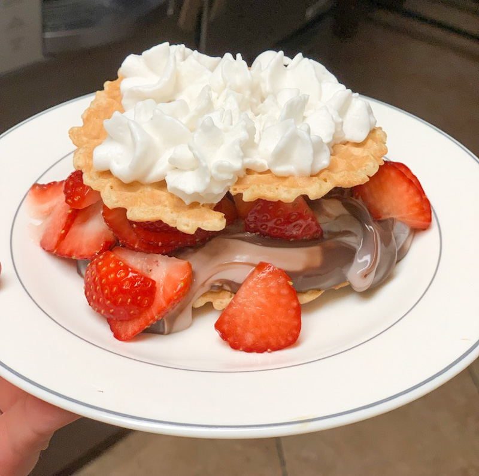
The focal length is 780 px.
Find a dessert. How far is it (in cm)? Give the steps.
Position in the image: (229, 196)
Edge pixels: (31, 202), (420, 187)
Size in pixels = √((420 − 31)² + (202 − 187)²) = 389 px
Real size ≈ 16.1 cm
Depth = focal length × real size / size in pixels = 780 × 16.1 / 389 = 32.3 cm
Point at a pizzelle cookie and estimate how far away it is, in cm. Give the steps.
Position in the image: (246, 184)
Edge pixels: (74, 165), (364, 182)
Size in pixels = √((364 − 74)² + (182 − 165)²) = 290 px
Real size ≈ 11.7 cm
Depth = focal length × real size / size in pixels = 780 × 11.7 / 290 = 31.5 cm
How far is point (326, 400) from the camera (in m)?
0.270
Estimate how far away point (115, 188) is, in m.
0.313
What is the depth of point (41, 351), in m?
0.287
